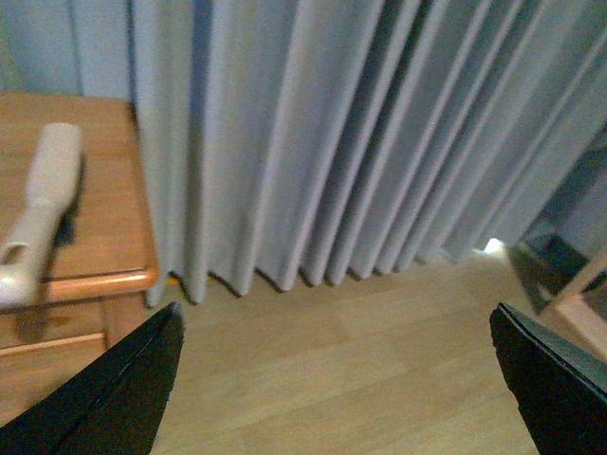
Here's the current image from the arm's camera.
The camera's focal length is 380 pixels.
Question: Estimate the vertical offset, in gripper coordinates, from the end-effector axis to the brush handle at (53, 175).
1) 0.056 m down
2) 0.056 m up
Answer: 1) 0.056 m down

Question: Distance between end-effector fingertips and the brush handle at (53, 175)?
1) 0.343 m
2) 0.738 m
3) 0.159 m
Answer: 1) 0.343 m

